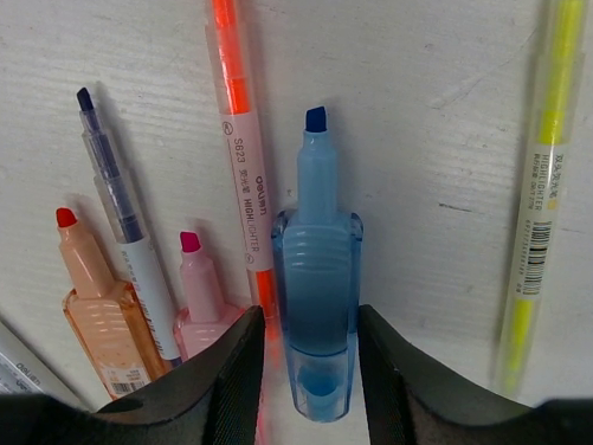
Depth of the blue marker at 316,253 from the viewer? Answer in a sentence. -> The blue marker at 316,253 is at a depth of 13 centimetres.
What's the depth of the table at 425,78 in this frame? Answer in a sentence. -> Looking through the camera, the table at 425,78 is about 12 centimetres away.
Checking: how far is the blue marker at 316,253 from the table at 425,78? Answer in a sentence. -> The vector from the blue marker at 316,253 to the table at 425,78 has a length of 5 centimetres.
